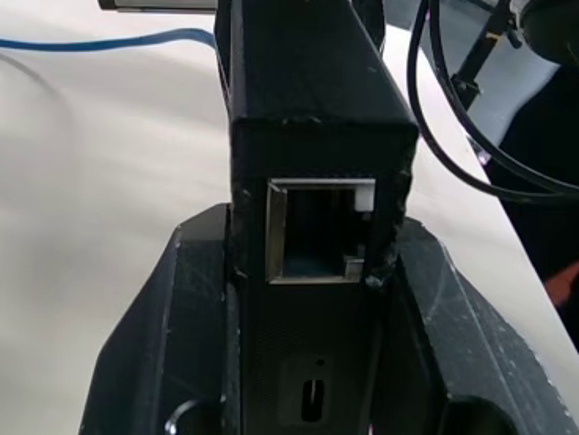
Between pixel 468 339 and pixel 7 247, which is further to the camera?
pixel 7 247

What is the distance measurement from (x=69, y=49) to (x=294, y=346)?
350 millimetres

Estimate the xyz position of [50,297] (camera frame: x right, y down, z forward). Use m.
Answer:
(-0.089, 0.030, 0.226)

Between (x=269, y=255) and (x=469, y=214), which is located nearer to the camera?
(x=269, y=255)

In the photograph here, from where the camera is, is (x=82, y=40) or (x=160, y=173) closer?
(x=160, y=173)

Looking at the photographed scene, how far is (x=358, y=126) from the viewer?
0.07 metres

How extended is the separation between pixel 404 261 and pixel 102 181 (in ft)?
0.79

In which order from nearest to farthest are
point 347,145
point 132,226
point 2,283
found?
point 347,145
point 2,283
point 132,226

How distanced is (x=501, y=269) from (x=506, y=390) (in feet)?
1.05

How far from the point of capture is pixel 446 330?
6.8 cm

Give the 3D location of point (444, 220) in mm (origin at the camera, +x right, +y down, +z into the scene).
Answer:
(95, 2, 388)

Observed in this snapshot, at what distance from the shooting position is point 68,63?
0.36 metres

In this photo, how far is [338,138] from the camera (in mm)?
66

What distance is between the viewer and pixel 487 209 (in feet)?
1.39

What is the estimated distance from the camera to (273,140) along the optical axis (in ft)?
0.21

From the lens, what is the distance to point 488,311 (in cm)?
7.1

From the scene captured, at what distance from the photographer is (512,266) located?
376mm

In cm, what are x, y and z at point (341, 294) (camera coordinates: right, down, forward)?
(0.6, 0.9, 7.3)

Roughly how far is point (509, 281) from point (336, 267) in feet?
1.03

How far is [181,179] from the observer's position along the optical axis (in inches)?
12.54

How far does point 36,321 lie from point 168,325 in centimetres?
17.0

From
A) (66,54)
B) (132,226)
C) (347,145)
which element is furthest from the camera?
(66,54)
